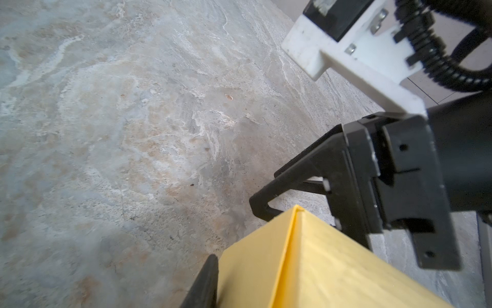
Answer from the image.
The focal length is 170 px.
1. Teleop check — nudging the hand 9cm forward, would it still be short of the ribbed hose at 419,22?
nope
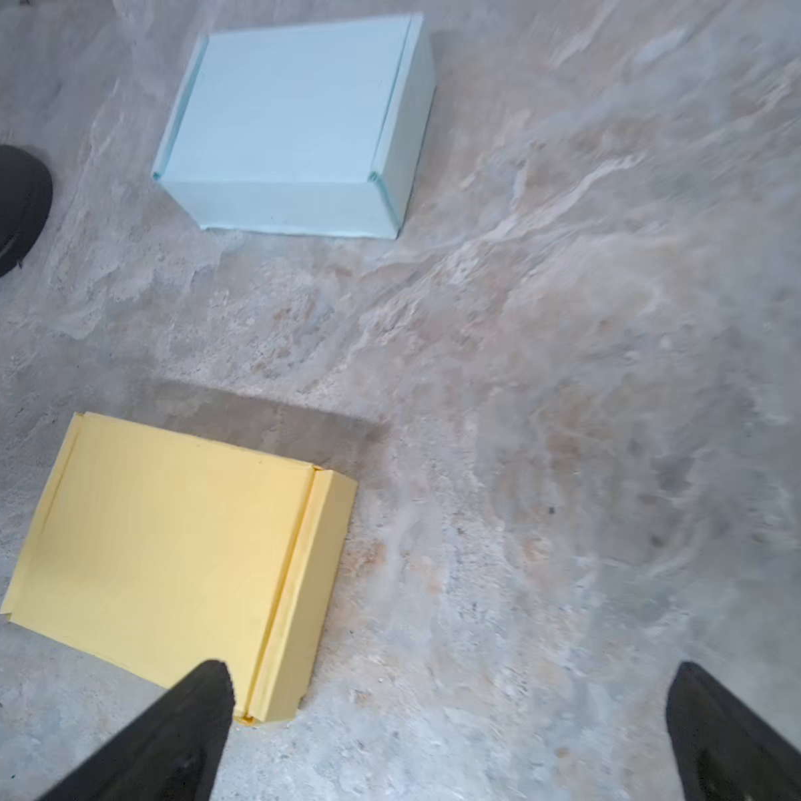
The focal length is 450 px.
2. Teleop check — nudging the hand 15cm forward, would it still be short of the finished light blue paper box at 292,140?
yep
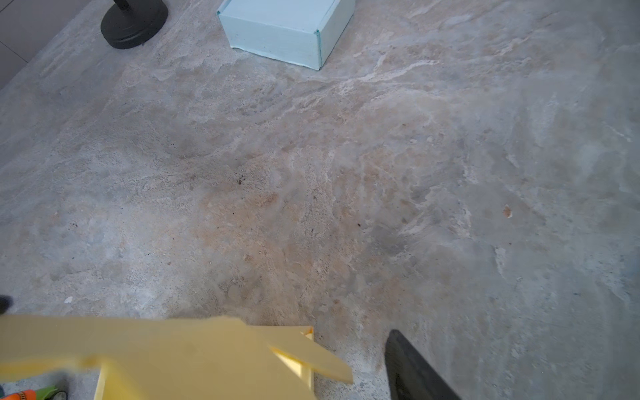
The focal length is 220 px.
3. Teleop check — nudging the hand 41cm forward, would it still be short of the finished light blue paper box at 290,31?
nope
